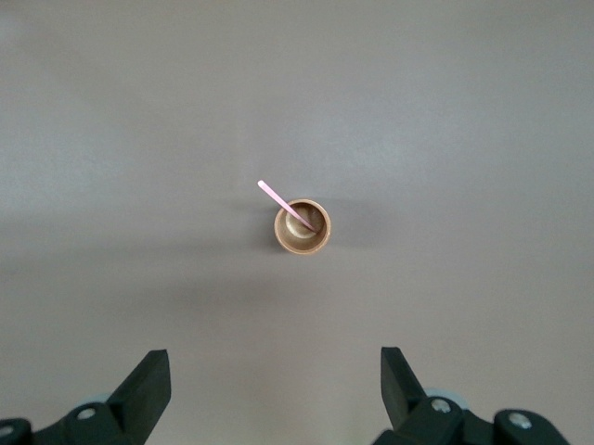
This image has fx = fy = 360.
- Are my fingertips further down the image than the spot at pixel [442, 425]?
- No.
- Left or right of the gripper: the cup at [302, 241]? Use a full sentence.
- Relative to the end effector, the cup at [302, 241] falls on the right.
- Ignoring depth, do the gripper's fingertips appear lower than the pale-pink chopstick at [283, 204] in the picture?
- Yes.
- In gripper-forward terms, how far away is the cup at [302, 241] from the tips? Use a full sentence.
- The forward offset of the cup at [302, 241] from the gripper's fingertips along the approach axis is 43.3 cm.
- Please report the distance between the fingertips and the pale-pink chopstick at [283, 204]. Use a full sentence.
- The straight-line distance between the gripper tips and the pale-pink chopstick at [283, 204] is 36.9 cm.
